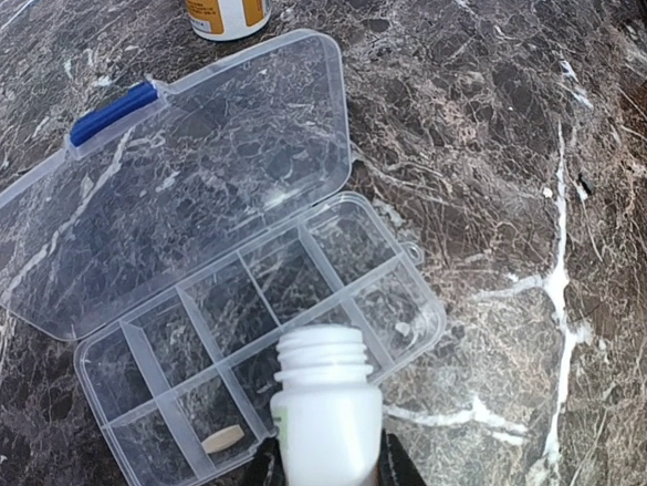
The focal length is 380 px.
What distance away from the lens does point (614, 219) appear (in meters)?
0.162

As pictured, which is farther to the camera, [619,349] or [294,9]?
[294,9]

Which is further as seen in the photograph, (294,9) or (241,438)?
(294,9)

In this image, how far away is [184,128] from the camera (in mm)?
95

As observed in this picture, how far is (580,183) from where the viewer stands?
0.554 ft

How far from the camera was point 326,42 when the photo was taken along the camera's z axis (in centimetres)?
9.7

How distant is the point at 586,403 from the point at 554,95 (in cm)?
17.5

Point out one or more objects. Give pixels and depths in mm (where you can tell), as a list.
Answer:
- uncapped white pill bottle (326, 415): 78 mm
- clear pill-organizer tray (420, 298)
- blue latch (113, 111): 80 mm

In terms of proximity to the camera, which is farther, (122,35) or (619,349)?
(122,35)

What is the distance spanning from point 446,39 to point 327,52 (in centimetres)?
14.7

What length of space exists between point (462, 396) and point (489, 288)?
0.046 metres

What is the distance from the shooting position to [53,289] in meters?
0.104

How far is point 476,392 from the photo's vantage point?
13.2 cm

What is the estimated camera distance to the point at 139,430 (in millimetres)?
122

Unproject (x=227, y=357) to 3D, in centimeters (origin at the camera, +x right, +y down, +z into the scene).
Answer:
(-3.6, 4.2, 13.4)

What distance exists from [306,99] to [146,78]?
0.131 metres

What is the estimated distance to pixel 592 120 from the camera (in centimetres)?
18.7

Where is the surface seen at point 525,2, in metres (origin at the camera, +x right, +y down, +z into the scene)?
(0.161, -0.192, 0.232)
